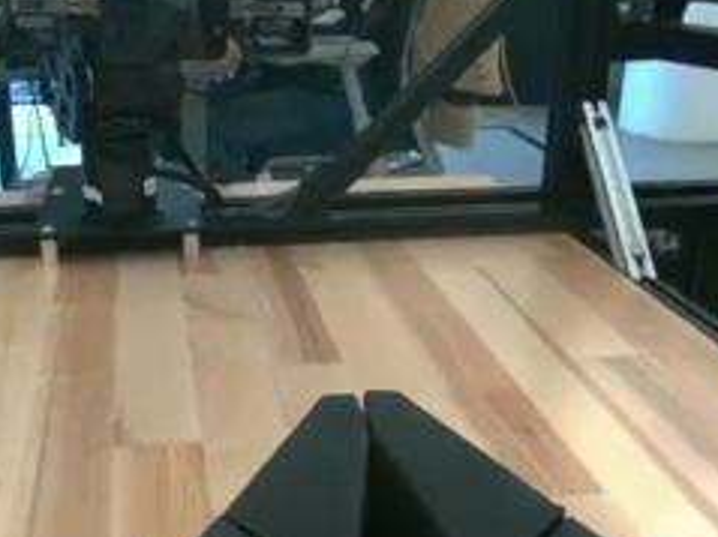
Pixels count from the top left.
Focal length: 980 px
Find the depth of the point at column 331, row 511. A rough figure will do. Its depth is about 8 cm.
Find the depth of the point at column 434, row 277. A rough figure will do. Its depth is about 72 cm.
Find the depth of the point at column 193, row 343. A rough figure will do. Its depth is about 59 cm.
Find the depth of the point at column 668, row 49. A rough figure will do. Its depth is about 86 cm.
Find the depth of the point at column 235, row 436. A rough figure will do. Its depth is about 49 cm.
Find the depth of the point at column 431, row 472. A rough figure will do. Its depth is about 8 cm.
